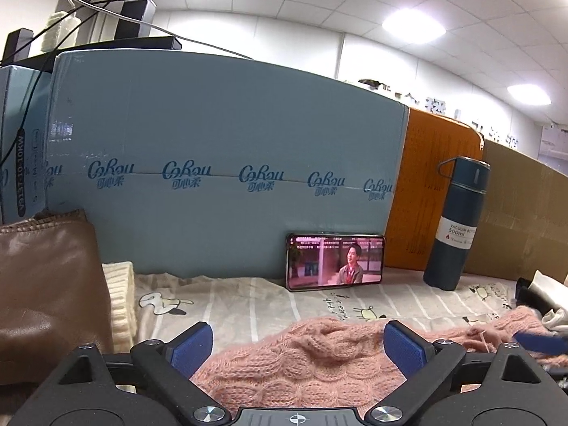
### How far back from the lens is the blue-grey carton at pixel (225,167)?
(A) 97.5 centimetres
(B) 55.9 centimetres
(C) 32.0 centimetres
(C) 32.0 centimetres

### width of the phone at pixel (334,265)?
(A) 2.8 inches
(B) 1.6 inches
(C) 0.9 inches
(A) 2.8 inches

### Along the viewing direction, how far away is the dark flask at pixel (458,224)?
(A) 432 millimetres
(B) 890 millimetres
(A) 432 millimetres

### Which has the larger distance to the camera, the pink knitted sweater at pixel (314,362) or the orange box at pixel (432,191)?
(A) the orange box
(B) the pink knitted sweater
(A) the orange box

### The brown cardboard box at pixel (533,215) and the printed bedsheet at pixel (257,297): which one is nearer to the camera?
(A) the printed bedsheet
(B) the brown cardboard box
(A) the printed bedsheet

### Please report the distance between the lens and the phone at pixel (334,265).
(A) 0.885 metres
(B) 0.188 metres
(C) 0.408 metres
(C) 0.408 metres

